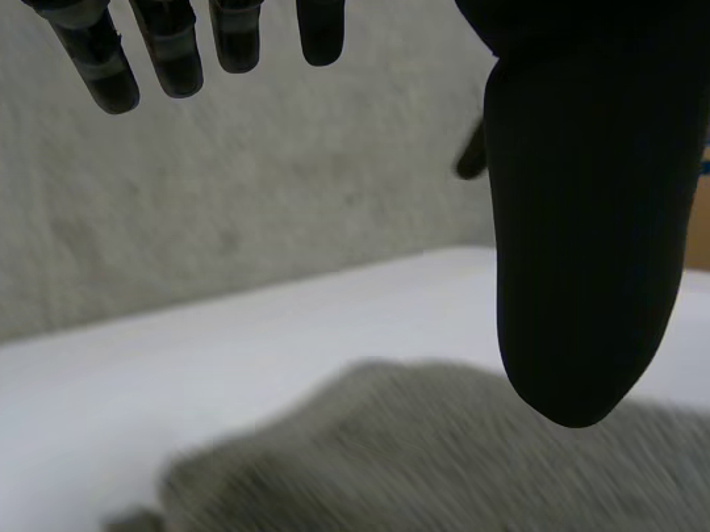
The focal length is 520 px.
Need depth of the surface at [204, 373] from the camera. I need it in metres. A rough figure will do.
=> 0.43
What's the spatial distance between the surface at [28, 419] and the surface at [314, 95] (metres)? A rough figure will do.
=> 0.53
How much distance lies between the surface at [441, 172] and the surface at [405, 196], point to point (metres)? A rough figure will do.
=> 0.09
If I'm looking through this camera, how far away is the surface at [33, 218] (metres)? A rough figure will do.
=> 0.53
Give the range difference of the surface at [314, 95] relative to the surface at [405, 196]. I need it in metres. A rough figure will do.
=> -0.13
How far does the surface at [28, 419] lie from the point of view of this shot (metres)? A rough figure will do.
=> 0.36
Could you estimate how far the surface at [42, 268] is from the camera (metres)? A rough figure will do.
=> 0.54
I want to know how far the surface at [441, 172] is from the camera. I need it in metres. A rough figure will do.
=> 0.89
